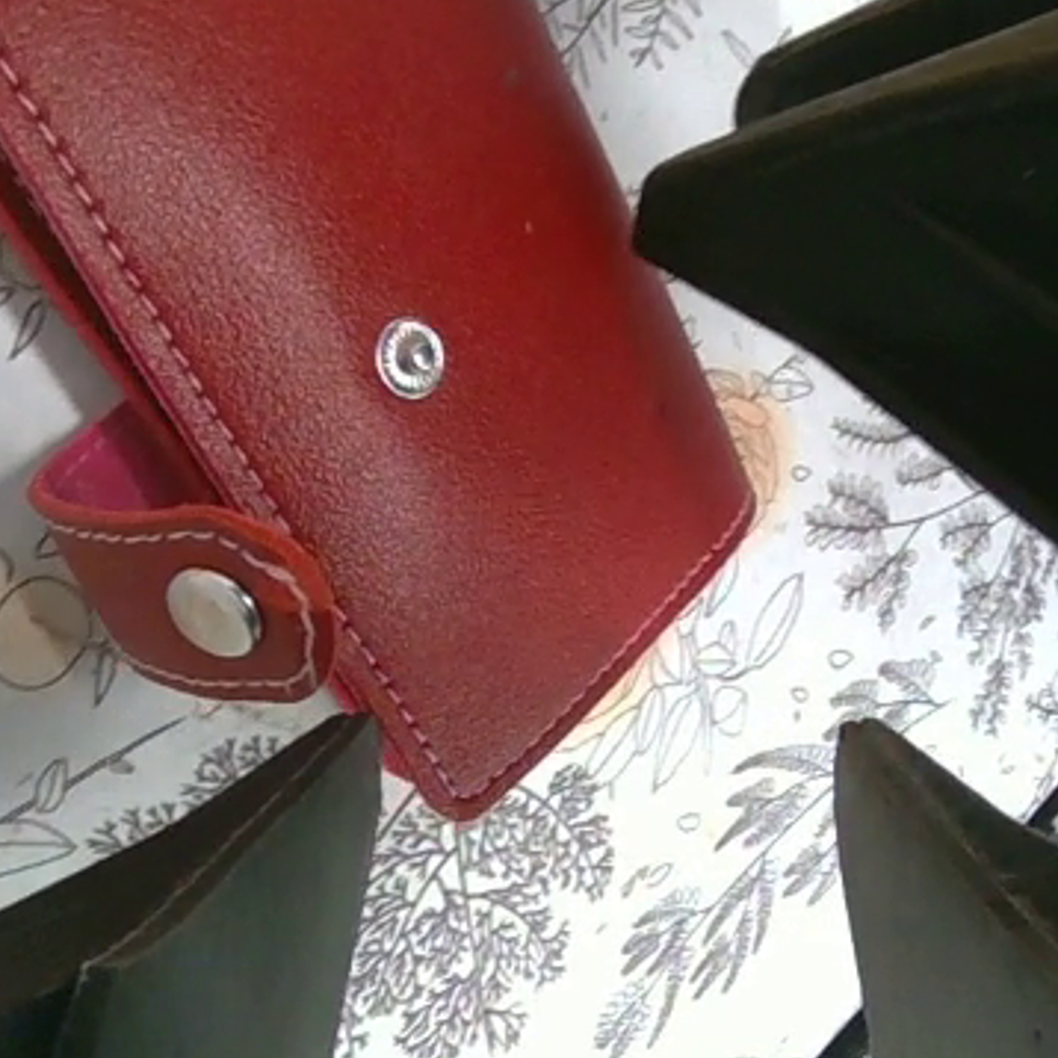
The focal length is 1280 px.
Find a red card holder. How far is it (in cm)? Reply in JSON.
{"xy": [397, 503], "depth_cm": 14.3}
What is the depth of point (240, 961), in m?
0.09
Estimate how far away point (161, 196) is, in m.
0.12
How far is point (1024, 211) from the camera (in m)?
0.13
